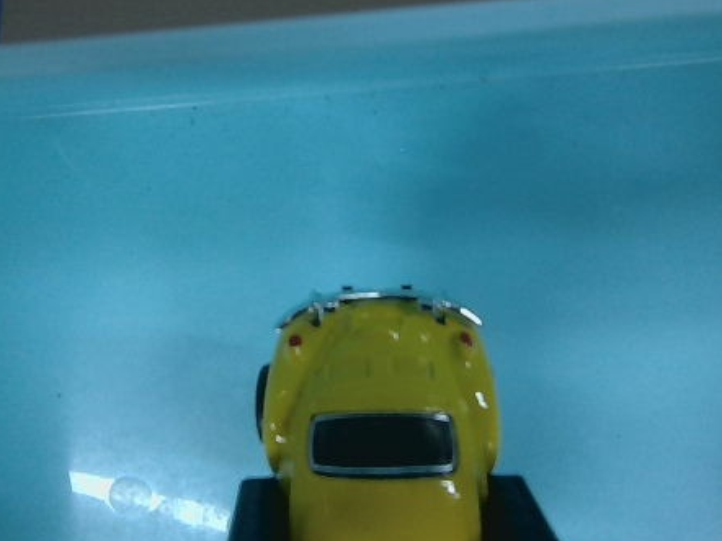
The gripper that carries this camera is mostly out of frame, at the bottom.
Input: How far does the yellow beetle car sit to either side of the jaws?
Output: 0.2cm left.
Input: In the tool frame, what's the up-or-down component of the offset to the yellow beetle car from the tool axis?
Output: 1.6cm up.
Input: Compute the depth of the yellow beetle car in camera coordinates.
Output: 13.8cm.
